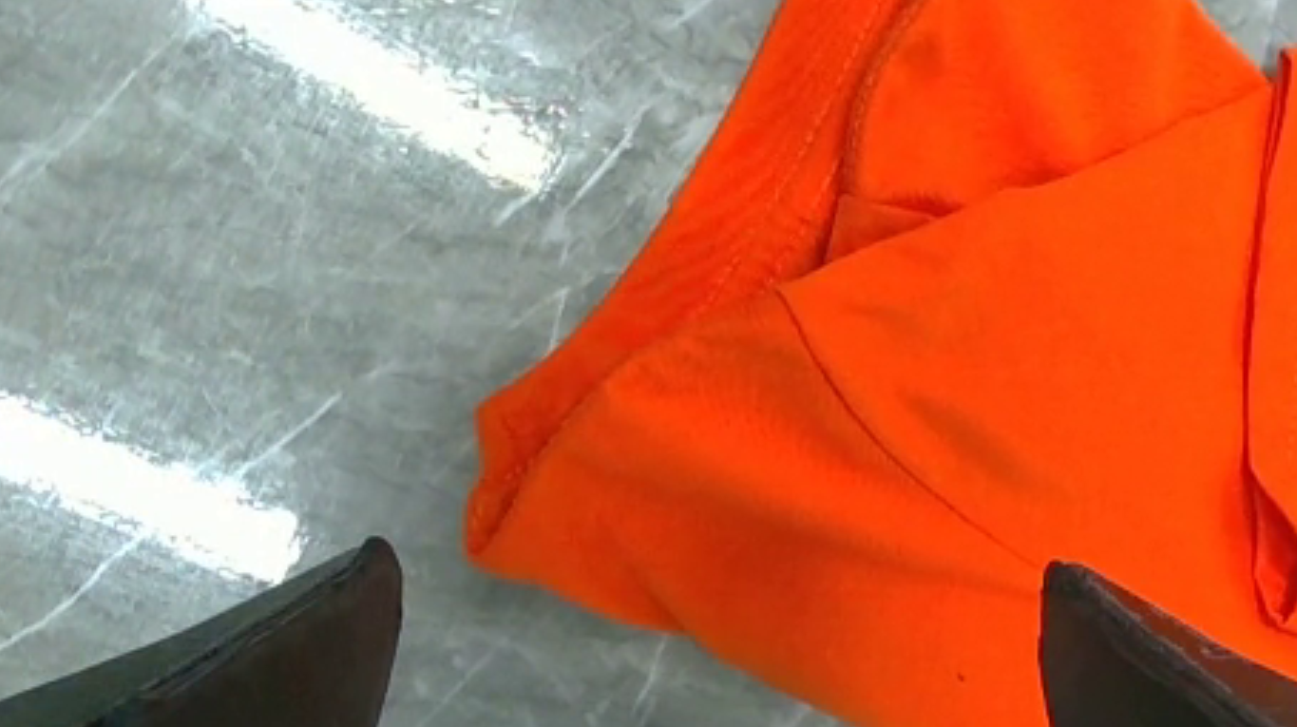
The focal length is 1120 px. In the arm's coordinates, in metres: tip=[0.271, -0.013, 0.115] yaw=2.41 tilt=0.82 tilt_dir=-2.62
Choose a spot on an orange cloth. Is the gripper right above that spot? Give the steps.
Orange cloth: pixel (1013, 286)
Going straight down, the gripper lands at: (607, 490)
Offset right in the picture ~ 0.089 m
Offset up in the picture ~ 0.042 m
Picture right, in the arm's axes = (cos(yaw), sin(yaw)) = (cos(2.41), sin(2.41)) = (-0.744, 0.668)
Picture up, in the arm's axes = (-sin(yaw), cos(yaw)) = (-0.668, -0.744)
Move = offset right * picture right + offset up * picture up = 0.089 * (-0.744, 0.668) + 0.042 * (-0.668, -0.744) = (-0.094, 0.028) m
Target = tip + move = (0.271, -0.013) + (-0.094, 0.028) = (0.177, 0.015) m
Distance to move = sqrt((-0.094)**2 + 0.028**2) = 0.098 m
Lined up (within 0.02 m)? 0.098 >= 0.02, so no
